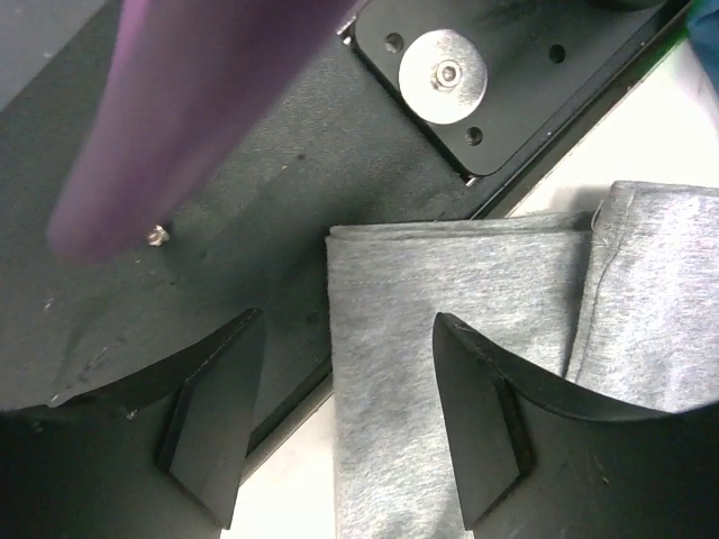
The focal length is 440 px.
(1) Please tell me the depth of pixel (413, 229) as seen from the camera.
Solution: about 16 centimeters
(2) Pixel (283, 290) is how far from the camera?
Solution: about 16 centimeters
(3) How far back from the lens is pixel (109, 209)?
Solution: about 15 centimeters
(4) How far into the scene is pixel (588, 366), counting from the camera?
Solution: about 18 centimeters
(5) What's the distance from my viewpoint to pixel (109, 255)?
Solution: about 15 centimeters
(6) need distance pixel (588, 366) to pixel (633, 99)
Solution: about 11 centimeters
